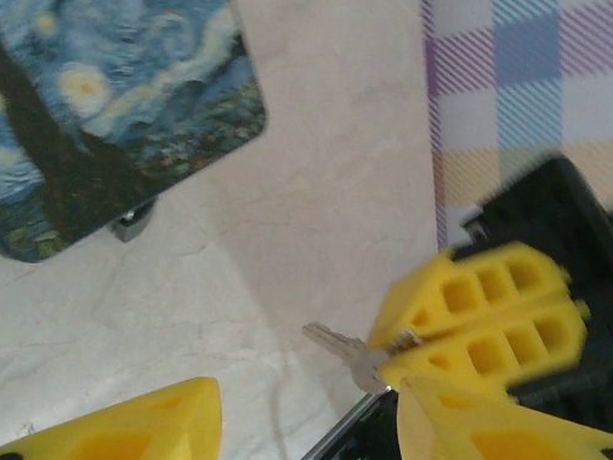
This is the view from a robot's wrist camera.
Input: Assess if the spot at <554, 409> is at a larger distance from the camera than the spot at <460, 416>.
Output: Yes
Input: Assess if the spot at <81, 121> is at a larger distance from the camera than the spot at <306, 425>.
Output: No
Input: Assess if the spot at <236, 342> is at a larger distance from the camera than the spot at <46, 268>.
Output: Yes
Input: Depth to the spot at <9, 136>, please. No need to be exact.
Output: 19 centimeters
Input: In the actual world, the spot at <9, 136> is how far from the spot at <460, 416>? No need to be exact.
Output: 19 centimeters
Input: Please estimate how far the spot at <46, 268> lies from the spot at <554, 409>. No need to be exact.
Output: 26 centimeters
